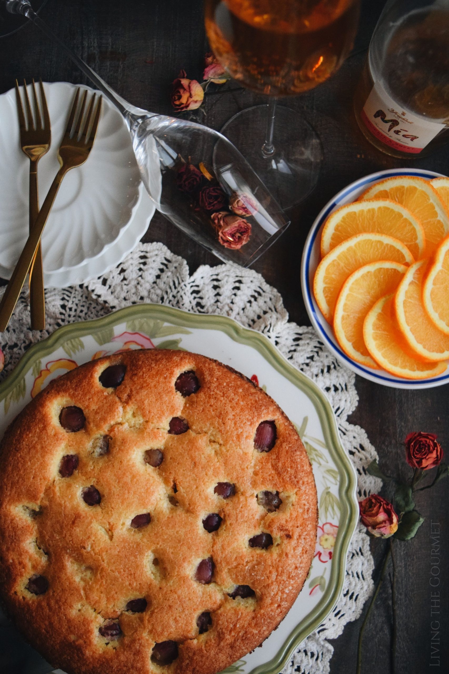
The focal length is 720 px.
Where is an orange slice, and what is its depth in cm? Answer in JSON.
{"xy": [362, 304], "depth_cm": 51.6}
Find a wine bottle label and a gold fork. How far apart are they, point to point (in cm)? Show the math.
Wine bottle label: pixel (397, 123), depth ≈ 50.7 cm
Gold fork: pixel (34, 152), depth ≈ 53.3 cm
Offset in the image plane ≈ 26.3 cm
Depth offset = 53.3 - 50.7 = 2.6 cm
Straight-line distance = √(offset in the image plane² + depth offset²) = √(26.3² + 2.6²) = 26.4 cm
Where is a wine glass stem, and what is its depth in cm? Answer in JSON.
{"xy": [269, 127], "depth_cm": 51.9}
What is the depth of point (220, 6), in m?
0.387
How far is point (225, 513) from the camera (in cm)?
46.5
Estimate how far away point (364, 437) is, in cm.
54.0
